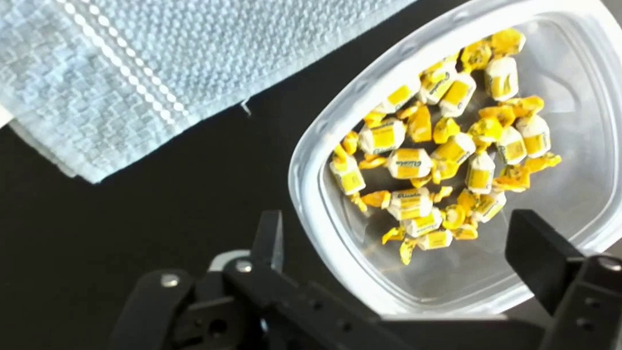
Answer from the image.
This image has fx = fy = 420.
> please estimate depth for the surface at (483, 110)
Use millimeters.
245 mm.
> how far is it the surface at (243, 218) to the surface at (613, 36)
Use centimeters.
21.7 cm.
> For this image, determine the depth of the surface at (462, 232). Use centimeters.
27.5 cm.
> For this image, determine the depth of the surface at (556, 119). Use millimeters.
254 mm.
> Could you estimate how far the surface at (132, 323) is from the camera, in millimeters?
92 mm.
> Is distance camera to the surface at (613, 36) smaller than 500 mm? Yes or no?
Yes.
